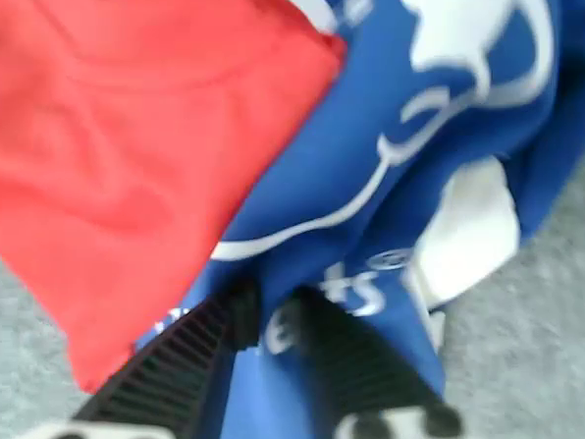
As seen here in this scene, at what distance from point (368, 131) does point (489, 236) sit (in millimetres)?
69

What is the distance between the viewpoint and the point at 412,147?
0.354ft

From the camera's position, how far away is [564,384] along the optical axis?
0.171 metres

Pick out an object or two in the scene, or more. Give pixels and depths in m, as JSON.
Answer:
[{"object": "plain red shirt", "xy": [119, 145], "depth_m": 0.115}]

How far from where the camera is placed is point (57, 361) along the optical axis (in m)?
0.243

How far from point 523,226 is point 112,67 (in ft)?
0.429

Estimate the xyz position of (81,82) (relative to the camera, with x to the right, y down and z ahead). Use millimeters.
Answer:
(-56, -37, 117)

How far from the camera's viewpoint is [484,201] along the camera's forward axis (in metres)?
0.143

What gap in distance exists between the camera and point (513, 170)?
5.52 inches

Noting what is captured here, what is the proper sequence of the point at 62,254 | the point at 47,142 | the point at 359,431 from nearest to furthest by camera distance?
the point at 359,431 < the point at 47,142 < the point at 62,254

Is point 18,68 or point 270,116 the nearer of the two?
point 270,116

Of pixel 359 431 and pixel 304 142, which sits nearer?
pixel 359 431

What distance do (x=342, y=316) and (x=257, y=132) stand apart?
50 mm

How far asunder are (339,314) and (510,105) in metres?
0.065

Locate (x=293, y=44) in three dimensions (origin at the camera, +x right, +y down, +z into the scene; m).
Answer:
(0.000, -0.037, 0.094)

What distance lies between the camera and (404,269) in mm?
143

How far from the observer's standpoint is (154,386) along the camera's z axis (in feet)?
0.289

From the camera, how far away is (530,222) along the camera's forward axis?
14.4cm
